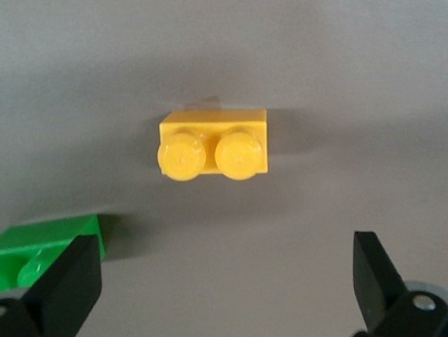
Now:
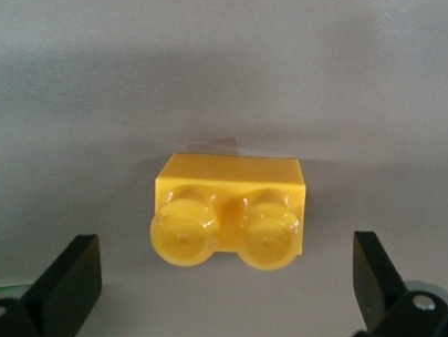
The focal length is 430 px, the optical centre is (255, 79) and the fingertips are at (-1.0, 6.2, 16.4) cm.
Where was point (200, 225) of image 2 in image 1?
[192, 152]
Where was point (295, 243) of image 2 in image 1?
[260, 161]
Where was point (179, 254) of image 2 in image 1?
[178, 171]
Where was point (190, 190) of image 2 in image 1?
[184, 130]
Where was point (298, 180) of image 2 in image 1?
[262, 119]
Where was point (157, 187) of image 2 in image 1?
[161, 129]
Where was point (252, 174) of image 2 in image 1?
[229, 118]
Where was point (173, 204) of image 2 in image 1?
[172, 138]
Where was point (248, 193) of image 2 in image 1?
[225, 130]
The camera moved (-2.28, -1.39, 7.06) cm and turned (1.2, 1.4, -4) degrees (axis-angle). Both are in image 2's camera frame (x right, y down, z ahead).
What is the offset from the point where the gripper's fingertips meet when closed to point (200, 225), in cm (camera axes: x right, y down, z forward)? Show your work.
Match in image 1: (192, 152)
Lens distortion: small
Without the rotation = (192, 152) rotated by (-1.2, -1.4, 4) degrees = (176, 157)
Shift in y = 157 - 225 = -68 px
Pixels from centre = 157 - 79 = 78 px
Depth = (focal length * move down - pixels from centre * move ahead) / shift = (430 * (-1.39) - 78 * 7.06) / (-68) = (-597.7 - 550.68) / (-68) = -1148.38 / (-68) = 16.9 cm
Right of the camera = (x - centre x) * depth / focal length = (200 - 255) * 16.9 / 430 = -2.2 cm
Down from the camera = (y - centre y) * depth / focal length = (225 - 79) * 16.9 / 430 = 5.7 cm
From the fingertips = (right, down, depth) - fingertips = (-2.2, 5.7, 16.9) - (-1.0, 6.2, 16.4) = (-1.2, -0.5, 0.5) cm
Would the fingertips close on that exact spot? maybe
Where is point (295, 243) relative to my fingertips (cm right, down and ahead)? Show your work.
Match in image 1: (260, 161)
Lens distortion: small
Without the rotation = (260, 161) rotated by (-1.2, -1.4, 4) degrees = (243, 170)
Shift in y = 170 - 243 = -73 px
Pixels from centre = 170 - 79 = 91 px
Depth = (focal length * move down - pixels from centre * move ahead) / shift = (430 * (-1.39) - 91 * 7.06) / (-73) = (-597.7 - 642.46) / (-73) = -1240.16 / (-73) = 17.0 cm
Right of the camera = (x - centre x) * depth / focal length = (295 - 255) * 17.0 / 430 = 1.6 cm
Down from the camera = (y - centre y) * depth / focal length = (243 - 79) * 17.0 / 430 = 6.5 cm
From the fingertips = (right, down, depth) - fingertips = (1.6, 6.5, 17.0) - (-1.0, 6.2, 16.4) = (2.6, 0.3, 0.6) cm
Would the fingertips close on that exact spot? maybe
